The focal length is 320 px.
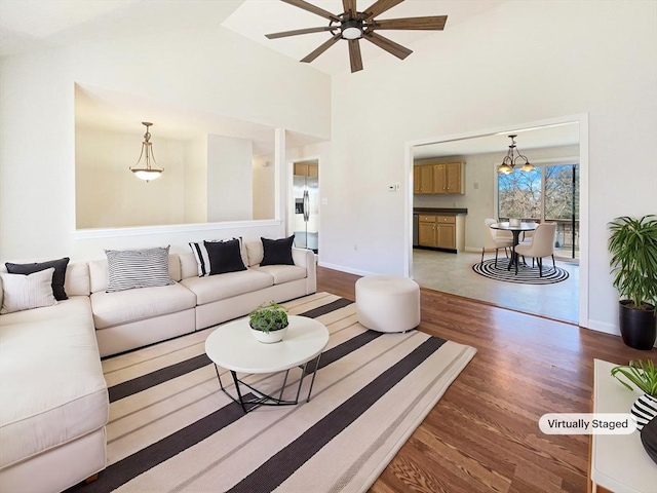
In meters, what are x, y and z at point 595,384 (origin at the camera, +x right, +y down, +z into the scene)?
(1.18, 0.61, 1.40)

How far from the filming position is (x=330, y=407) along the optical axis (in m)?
2.01

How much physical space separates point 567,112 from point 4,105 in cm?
551

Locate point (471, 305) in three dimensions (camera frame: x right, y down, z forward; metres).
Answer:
(1.81, 0.74, 3.99)

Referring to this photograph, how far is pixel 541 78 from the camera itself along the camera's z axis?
11.5 ft

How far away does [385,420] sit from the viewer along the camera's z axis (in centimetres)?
189

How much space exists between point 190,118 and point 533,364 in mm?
4859

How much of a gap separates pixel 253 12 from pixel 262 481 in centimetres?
457

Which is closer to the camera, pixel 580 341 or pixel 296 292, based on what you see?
pixel 580 341

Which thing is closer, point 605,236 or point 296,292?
point 605,236

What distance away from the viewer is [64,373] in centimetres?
154

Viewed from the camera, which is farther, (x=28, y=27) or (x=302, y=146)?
(x=302, y=146)

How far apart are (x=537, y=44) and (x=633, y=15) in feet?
2.60

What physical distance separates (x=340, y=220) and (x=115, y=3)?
4.15 metres

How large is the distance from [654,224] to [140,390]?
171 inches

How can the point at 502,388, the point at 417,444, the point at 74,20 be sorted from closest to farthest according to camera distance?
the point at 417,444, the point at 502,388, the point at 74,20

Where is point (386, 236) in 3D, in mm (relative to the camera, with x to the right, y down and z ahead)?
(955, -161, 5203)

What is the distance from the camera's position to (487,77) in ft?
13.0

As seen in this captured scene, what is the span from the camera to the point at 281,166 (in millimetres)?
5078

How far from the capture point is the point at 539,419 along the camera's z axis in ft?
6.26

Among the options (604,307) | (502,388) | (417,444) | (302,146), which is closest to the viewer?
(417,444)

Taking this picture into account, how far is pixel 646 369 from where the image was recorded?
49.2 inches

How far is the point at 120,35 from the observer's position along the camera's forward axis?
3.29 meters
